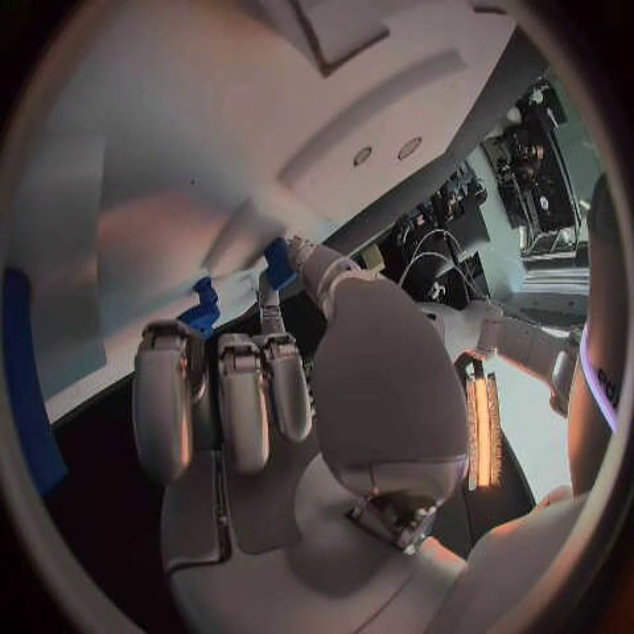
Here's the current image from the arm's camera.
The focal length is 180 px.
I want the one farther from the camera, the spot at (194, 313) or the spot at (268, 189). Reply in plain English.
Of the spot at (194, 313) and the spot at (268, 189), the one with the larger depth is the spot at (194, 313).
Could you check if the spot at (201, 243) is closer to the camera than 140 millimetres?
yes
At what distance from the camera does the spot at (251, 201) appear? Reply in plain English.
The estimated depth of the spot at (251, 201) from the camera is 81 millimetres.
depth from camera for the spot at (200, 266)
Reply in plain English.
The range from the camera to the spot at (200, 266) is 99 millimetres.
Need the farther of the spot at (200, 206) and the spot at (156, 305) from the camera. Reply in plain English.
In this photo, of the spot at (200, 206) and the spot at (156, 305), the more distant one is the spot at (156, 305).
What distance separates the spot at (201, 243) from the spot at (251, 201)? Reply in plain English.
The estimated distance from the spot at (251, 201) to the spot at (201, 243) is 33 millimetres.
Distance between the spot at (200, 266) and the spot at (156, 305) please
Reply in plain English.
The real-world distance between the spot at (200, 266) and the spot at (156, 305) is approximately 40 millimetres.
